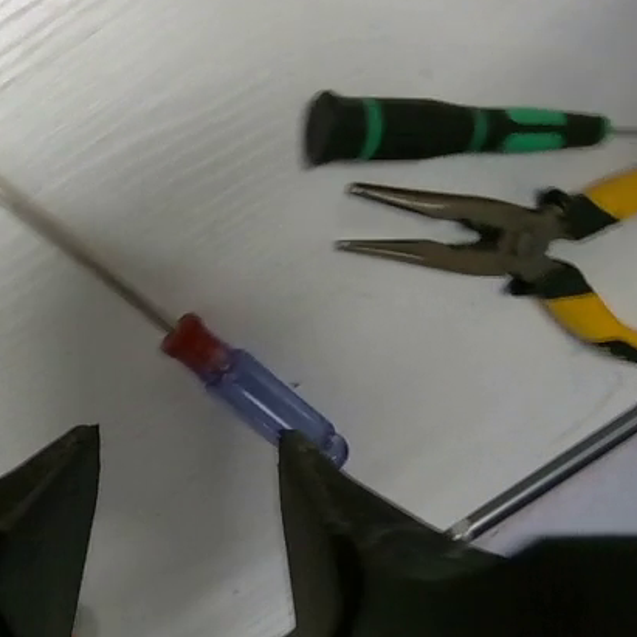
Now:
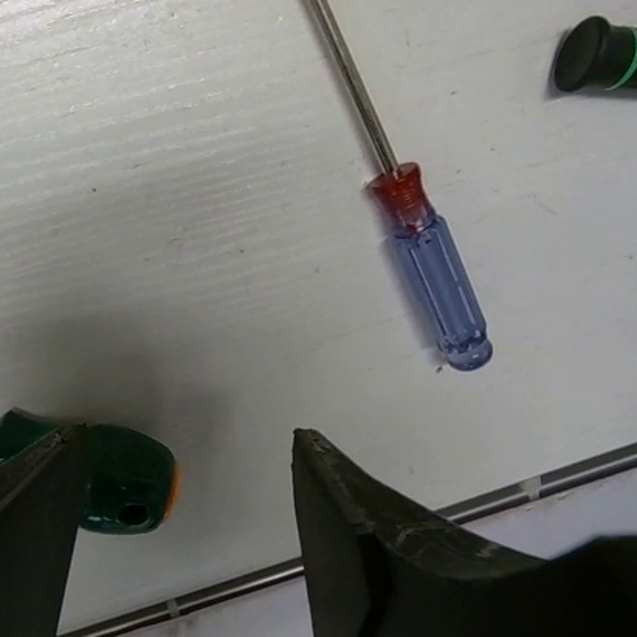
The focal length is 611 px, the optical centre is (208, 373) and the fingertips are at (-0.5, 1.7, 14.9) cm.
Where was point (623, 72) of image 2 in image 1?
[364, 138]
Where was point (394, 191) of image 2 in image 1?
[185, 346]
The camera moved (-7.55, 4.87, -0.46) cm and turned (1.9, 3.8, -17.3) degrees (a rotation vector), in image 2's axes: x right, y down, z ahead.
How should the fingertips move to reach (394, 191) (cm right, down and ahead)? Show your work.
In image 1: (185, 346)
Lens distortion: small
Without the rotation = (185, 346) rotated by (-1.9, -3.8, 17.3) degrees = (151, 354)
Disparity in x = 151 − 394 = -243 px
Pixels from centre = 151 − 208 = -57 px
Depth = (focal length × move right − pixels from centre × move ahead) / disparity = (611 × (-7.55) − (-57) × (-0.46)) / (-243) = (-4613.05 − 26.22) / (-243) = -4639.27 / (-243) = 19.1 cm
Right of the camera = (x − centre x) × depth / focal length = (394 − 208) × 19.1 / 611 = 5.8 cm
Down from the camera = (y − centre y) × depth / focal length = (191 − 373) × 19.1 / 611 = -5.7 cm
Offset = (right, down, depth) − fingertips = (5.8, -5.7, 19.1) − (-0.5, 1.7, 14.9) = (6.3, -7.4, 4.2) cm
Between the fingers? no
